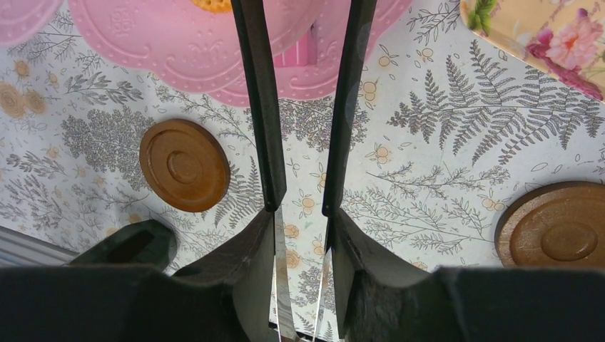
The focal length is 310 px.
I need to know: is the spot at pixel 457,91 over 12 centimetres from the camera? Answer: yes
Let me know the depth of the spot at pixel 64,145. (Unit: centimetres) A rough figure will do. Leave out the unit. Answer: 39
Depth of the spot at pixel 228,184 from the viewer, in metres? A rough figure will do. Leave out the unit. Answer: 0.35
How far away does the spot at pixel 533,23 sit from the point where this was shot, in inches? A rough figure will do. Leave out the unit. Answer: 9
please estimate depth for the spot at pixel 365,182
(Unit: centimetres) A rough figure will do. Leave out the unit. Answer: 30
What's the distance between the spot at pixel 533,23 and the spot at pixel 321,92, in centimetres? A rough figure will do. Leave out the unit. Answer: 16
